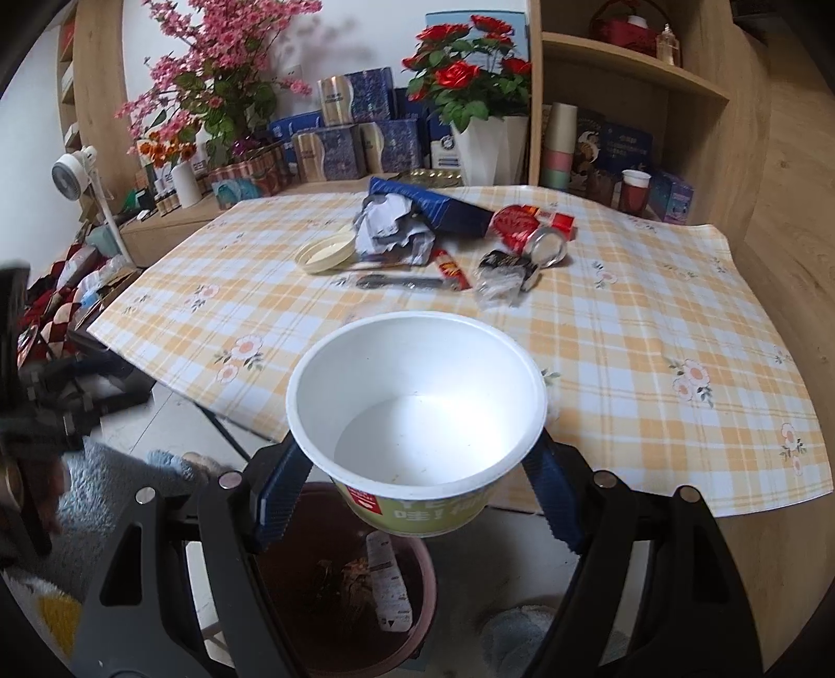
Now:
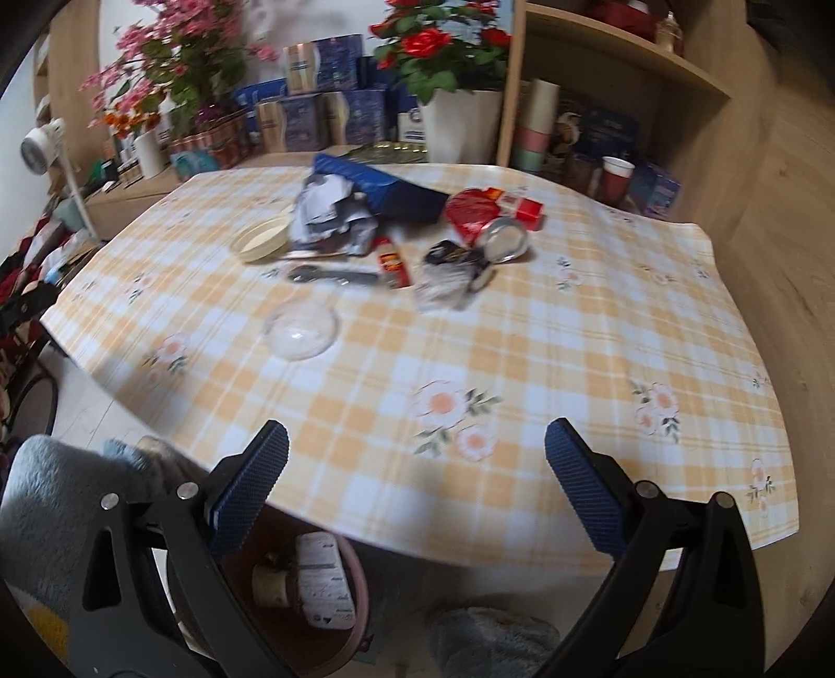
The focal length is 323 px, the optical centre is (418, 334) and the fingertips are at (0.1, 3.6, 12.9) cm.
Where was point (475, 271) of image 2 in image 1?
[525, 274]
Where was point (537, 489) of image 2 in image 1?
[599, 446]
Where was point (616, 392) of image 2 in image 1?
[654, 367]
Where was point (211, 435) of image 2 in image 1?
[294, 419]
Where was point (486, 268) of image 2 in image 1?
[534, 271]
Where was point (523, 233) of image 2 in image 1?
[562, 240]
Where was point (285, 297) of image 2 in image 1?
[357, 300]
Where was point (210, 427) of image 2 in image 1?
[292, 412]
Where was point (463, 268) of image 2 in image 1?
[516, 270]
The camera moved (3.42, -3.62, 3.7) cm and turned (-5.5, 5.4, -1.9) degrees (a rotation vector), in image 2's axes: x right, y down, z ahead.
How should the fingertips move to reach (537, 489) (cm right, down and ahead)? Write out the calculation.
Same point in image 1: (599, 446)
Lens distortion: significant, but it mostly cancels in the depth
Without the rotation = (599, 446) rotated by (5.5, -5.4, 1.9) degrees = (554, 413)
Disparity in y = 413 - 489 = -76 px
Pixels from centre = 413 - 334 = 79 px
Depth = (focal length * move down - pixels from centre * move ahead) / disparity = (323 * (-3.62) - 79 * 3.7) / (-76) = (-1169.26 - 292.3) / (-76) = -1461.56 / (-76) = 19.2 cm
Right of the camera ~ 8.2 cm
Down from the camera ~ 10.6 cm
Offset = (right, down, depth) - fingertips = (8.2, 10.6, 19.2) - (0.1, 3.6, 12.9) = (8.1, 7.0, 6.3) cm
Would the fingertips close on that exact spot? no
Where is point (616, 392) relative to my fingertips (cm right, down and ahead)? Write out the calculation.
Same point in image 1: (654, 367)
Lens distortion: significant, but it mostly cancels in the depth
Without the rotation = (654, 367) rotated by (5.5, -5.4, 1.9) degrees = (608, 342)
Disparity in y = 342 - 392 = -50 px
Pixels from centre = 342 - 334 = 8 px
Depth = (focal length * move down - pixels from centre * move ahead) / disparity = (323 * (-3.62) - 8 * 3.7) / (-50) = (-1169.26 - 29.6) / (-50) = -1198.86 / (-50) = 24.0 cm
Right of the camera ~ 17.3 cm
Down from the camera ~ 5.1 cm
Offset = (right, down, depth) - fingertips = (17.3, 5.1, 24.0) - (0.1, 3.6, 12.9) = (17.2, 1.5, 11.1) cm
Would the fingertips close on that exact spot? no
